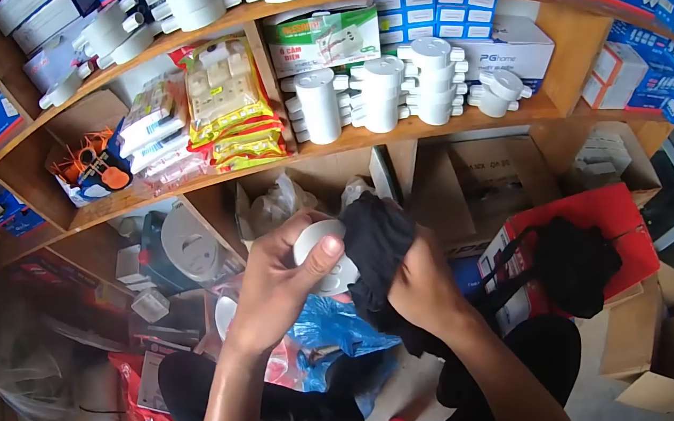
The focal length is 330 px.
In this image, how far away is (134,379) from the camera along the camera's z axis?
833 millimetres

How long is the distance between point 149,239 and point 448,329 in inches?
37.98

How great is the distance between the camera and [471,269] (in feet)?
2.708

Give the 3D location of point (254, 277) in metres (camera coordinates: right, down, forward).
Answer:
(-0.069, 0.055, 0.262)

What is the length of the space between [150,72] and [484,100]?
696 millimetres

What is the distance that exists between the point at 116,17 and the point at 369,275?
45.2 cm

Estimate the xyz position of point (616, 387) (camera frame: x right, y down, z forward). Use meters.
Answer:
(1.063, 0.624, 0.758)

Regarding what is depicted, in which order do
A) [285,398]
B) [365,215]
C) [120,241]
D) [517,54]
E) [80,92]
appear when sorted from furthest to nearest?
1. [120,241]
2. [285,398]
3. [517,54]
4. [80,92]
5. [365,215]

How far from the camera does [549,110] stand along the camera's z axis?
2.076 feet

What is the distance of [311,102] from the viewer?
0.530 meters

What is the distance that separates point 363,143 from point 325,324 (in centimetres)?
34.6

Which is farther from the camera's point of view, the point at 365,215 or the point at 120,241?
the point at 120,241

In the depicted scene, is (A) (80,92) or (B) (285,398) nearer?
(A) (80,92)

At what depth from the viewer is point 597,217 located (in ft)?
1.777

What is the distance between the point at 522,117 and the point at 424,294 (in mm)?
571

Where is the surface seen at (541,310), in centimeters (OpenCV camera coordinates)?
(37.9, 17.3, 50.0)

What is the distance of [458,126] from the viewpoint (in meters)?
0.609

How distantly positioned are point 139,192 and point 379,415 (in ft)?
3.157

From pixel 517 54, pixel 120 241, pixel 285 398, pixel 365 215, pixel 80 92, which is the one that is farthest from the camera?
pixel 120 241

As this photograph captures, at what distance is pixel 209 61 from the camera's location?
20.04 inches

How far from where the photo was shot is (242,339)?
25.6 centimetres

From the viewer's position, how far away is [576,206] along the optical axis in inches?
22.13
